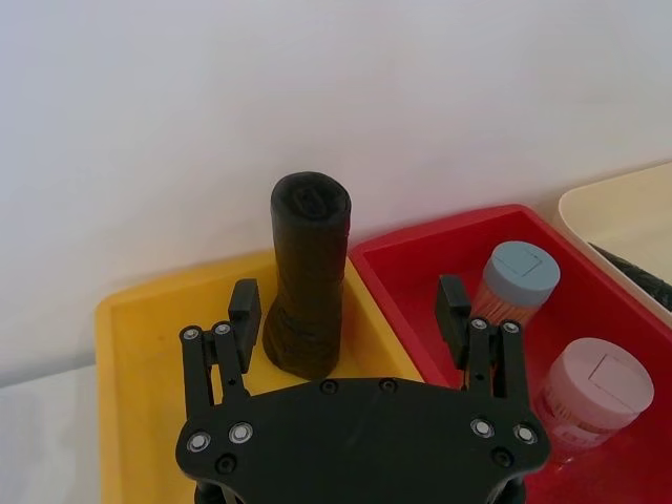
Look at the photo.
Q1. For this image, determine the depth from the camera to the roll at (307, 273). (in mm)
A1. 231 mm

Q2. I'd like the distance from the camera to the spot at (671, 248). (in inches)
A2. 18.6 in

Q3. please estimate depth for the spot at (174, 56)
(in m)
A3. 0.214 m

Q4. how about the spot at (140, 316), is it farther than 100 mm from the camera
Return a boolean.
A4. true

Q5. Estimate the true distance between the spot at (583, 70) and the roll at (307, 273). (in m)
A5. 0.278 m

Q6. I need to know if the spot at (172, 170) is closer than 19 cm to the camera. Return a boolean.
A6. false

